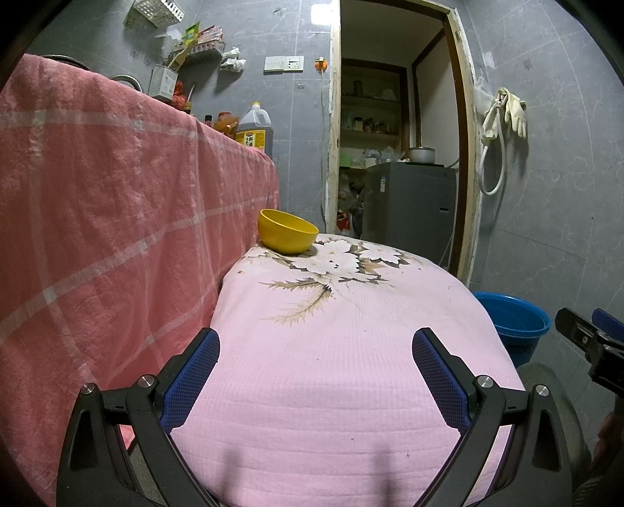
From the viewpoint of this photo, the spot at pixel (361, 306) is 0.316 m away.
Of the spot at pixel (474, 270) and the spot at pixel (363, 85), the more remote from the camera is the spot at pixel (363, 85).
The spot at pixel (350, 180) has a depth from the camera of 1.867 m.
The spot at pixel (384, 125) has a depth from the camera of 1.993 m.
